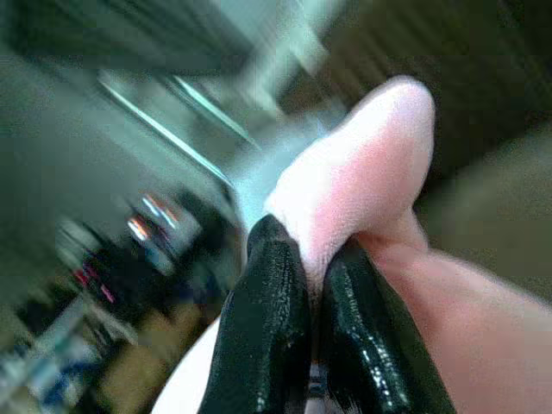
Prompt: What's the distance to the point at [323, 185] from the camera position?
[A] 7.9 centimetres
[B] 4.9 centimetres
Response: A

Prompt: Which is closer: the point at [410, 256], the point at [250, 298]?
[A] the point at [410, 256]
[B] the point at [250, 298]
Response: B

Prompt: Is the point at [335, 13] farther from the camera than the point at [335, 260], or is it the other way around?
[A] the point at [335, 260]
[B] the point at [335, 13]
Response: B

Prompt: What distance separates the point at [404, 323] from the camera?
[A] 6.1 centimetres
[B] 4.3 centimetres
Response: A

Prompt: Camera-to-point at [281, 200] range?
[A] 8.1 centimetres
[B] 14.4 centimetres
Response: A

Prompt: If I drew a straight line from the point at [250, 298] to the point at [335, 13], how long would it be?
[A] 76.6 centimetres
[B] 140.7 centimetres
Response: A

